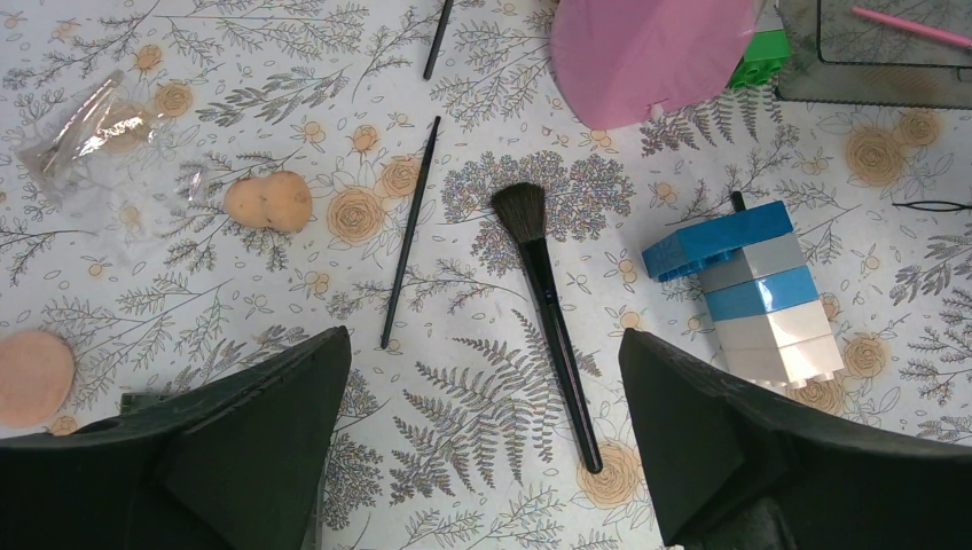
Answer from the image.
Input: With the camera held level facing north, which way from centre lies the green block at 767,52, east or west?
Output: east
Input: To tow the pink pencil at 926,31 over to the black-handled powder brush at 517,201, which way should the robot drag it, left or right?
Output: left
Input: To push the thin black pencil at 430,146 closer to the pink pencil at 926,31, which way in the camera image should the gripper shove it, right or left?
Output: right
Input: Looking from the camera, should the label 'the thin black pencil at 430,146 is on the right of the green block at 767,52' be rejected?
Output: yes
